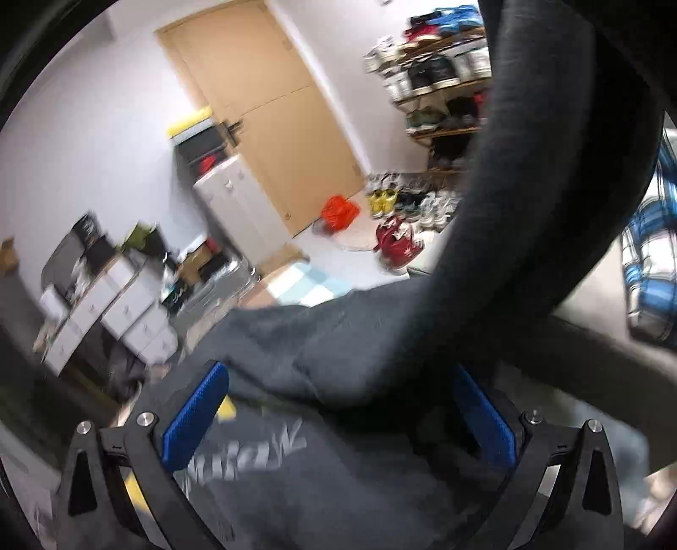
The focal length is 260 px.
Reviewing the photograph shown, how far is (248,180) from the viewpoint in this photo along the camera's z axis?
1137 millimetres

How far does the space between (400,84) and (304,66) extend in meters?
1.04

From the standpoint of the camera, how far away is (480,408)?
78 millimetres

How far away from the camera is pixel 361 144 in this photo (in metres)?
1.74

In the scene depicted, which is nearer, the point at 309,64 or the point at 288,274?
the point at 288,274

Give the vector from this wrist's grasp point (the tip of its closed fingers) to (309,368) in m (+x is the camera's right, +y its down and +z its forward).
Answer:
(-0.023, 0.028, 0.069)

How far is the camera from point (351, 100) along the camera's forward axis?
4.789ft

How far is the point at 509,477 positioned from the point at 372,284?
0.99 m

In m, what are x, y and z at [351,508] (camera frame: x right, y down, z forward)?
(0.008, 0.139, 0.122)

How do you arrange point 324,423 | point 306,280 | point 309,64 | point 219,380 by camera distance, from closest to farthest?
1. point 219,380
2. point 324,423
3. point 306,280
4. point 309,64

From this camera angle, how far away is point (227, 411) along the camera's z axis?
0.26 meters

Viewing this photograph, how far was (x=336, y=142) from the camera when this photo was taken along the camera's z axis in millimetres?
1716

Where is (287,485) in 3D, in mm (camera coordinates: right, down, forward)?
(-39, 149, 155)

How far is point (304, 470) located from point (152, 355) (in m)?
1.40

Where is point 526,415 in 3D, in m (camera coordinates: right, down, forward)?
(0.062, 0.042, 0.063)

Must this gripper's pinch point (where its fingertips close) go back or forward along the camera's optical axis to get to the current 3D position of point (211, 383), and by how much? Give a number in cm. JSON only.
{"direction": "back", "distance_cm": 3.9}

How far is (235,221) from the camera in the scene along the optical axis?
1.18 metres

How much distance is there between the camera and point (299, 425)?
19.8cm

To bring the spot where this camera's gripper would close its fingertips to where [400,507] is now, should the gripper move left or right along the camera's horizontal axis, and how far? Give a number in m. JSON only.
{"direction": "right", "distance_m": 0.037}

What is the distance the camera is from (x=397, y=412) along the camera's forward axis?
0.16 m

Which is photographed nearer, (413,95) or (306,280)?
(306,280)

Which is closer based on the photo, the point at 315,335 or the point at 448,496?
the point at 448,496

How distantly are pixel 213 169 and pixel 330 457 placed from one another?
1270 mm

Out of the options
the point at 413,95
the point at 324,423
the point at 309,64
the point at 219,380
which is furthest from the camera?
the point at 309,64

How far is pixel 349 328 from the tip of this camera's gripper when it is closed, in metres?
0.08

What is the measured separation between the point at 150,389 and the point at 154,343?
1043 mm

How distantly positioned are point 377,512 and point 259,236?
1286 millimetres
